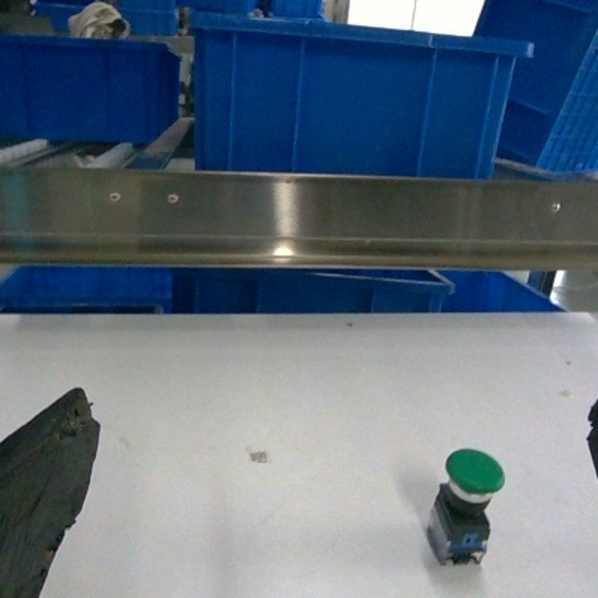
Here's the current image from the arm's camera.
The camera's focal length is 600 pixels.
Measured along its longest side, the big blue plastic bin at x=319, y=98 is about 31.1 centimeters.
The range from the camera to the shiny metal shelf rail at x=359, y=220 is 61.2 centimeters.
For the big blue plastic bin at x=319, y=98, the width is 13.9 centimeters.
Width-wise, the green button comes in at 3.5 centimeters.
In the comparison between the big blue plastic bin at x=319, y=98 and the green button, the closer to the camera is the green button.
